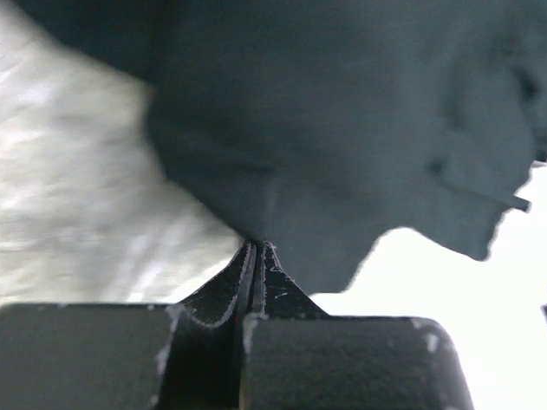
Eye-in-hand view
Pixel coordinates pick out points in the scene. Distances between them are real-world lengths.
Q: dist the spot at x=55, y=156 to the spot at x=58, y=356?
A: 3.8 inches
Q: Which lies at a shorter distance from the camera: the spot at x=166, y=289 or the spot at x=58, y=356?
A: the spot at x=58, y=356
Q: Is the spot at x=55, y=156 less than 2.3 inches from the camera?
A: nope
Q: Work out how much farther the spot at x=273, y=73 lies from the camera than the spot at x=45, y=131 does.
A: 0.9 inches
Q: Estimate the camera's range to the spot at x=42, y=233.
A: 4.5 inches
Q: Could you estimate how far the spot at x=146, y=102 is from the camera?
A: 4.6 inches
